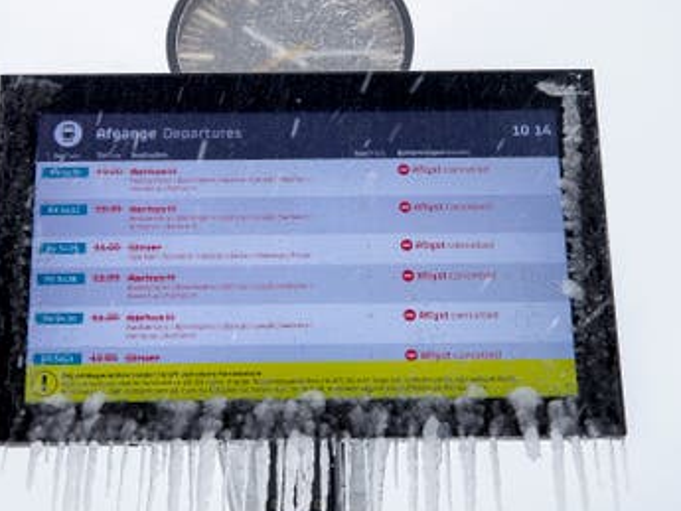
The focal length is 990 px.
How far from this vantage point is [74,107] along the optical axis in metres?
3.03

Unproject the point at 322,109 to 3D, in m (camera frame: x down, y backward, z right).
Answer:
(-0.45, -3.06, -0.06)

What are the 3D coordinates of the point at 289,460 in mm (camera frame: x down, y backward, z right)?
(572, -2739, -143)

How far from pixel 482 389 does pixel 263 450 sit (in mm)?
649

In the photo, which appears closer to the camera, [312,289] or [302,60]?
[312,289]

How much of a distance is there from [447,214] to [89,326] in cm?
108

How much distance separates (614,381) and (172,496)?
1.29m

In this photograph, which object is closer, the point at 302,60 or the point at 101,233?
the point at 101,233

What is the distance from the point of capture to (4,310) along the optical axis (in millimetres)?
2754

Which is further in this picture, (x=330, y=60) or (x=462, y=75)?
(x=330, y=60)

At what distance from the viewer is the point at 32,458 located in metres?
2.71

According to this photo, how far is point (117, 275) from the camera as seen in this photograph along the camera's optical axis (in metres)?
2.82

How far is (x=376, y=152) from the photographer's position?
9.89ft

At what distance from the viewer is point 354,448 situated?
2883 mm

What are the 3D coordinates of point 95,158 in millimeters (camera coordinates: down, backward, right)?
(-291, -2964, -736)

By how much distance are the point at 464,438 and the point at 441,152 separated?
86cm

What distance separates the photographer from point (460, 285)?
2.86m

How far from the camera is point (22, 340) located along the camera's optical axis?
2726mm

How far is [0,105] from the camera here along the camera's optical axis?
3.04 meters

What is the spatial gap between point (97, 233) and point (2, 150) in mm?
409

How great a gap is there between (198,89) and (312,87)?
1.16ft
